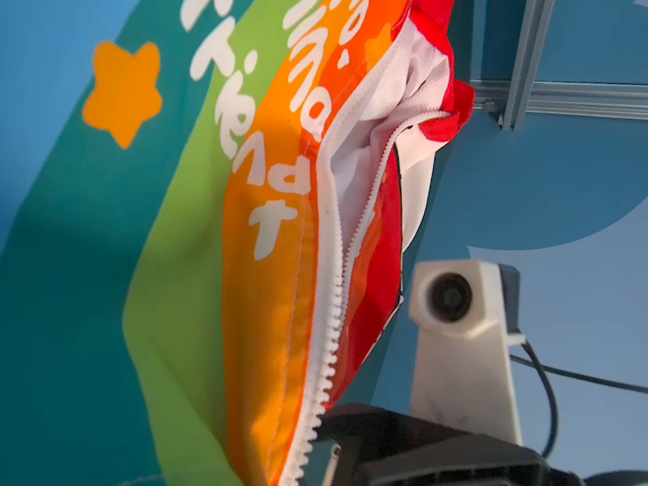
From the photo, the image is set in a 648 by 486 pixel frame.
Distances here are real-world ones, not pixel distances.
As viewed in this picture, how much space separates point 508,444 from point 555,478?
27mm

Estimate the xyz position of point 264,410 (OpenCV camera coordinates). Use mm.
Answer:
(-16, 43, 100)

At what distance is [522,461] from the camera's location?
0.148 metres

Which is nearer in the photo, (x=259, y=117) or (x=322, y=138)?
(x=259, y=117)

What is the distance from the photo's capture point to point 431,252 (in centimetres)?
72.6

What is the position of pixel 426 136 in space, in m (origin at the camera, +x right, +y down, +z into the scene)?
(0.074, -0.073, 0.323)

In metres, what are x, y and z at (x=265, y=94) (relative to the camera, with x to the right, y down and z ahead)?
(-0.023, -0.051, 0.152)

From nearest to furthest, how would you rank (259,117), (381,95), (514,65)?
(259,117) → (381,95) → (514,65)

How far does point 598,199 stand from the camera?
2.228 ft

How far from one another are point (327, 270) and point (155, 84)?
0.069 meters

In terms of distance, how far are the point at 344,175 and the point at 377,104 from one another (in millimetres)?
49

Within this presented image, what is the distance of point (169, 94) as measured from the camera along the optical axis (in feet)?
0.345

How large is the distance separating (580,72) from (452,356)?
632 millimetres

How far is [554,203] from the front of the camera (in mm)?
694

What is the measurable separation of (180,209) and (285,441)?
0.233ft

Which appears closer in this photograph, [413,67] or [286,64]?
[286,64]

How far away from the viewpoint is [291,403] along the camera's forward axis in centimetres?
10.2

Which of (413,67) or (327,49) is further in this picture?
(413,67)

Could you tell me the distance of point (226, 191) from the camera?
0.451 feet

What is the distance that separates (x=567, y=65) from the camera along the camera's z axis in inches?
26.01

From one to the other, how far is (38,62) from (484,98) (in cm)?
75.1

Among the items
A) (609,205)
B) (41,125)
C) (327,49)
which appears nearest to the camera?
(41,125)

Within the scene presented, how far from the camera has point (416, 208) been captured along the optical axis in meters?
0.342
